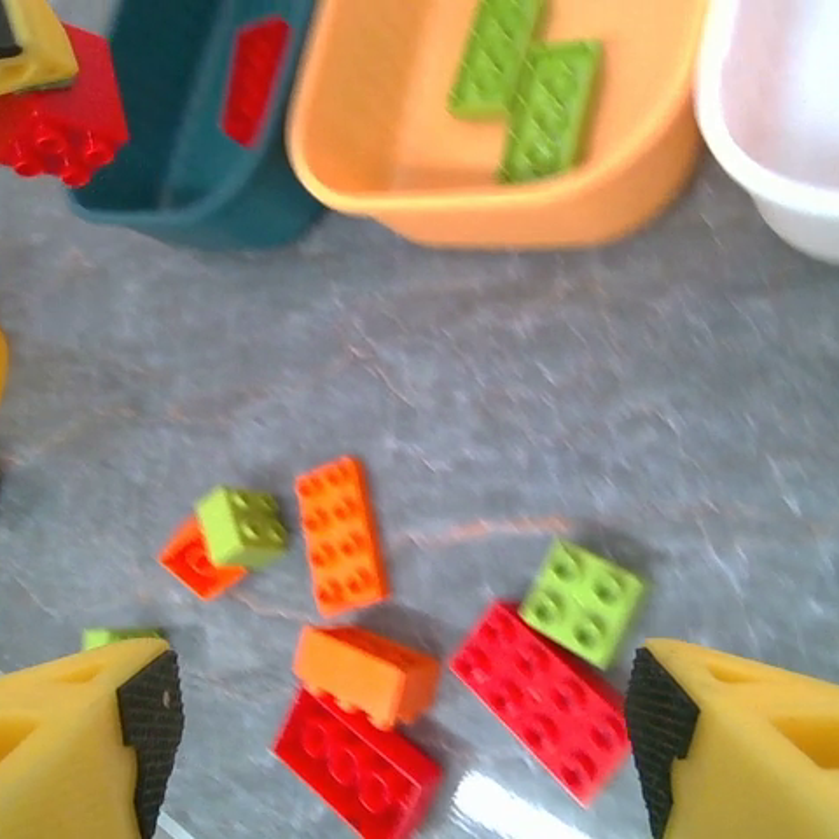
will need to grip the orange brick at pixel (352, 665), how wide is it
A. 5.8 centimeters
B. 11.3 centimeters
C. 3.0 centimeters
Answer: C
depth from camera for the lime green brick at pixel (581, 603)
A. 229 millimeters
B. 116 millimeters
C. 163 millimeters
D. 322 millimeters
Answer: A
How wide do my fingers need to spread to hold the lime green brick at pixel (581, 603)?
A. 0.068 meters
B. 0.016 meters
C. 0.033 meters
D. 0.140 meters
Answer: C
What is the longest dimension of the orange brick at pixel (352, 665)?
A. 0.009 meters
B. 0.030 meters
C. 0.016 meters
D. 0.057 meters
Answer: D
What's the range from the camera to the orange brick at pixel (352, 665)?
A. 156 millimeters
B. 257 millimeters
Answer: B
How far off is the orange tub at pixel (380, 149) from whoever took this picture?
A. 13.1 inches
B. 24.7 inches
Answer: A
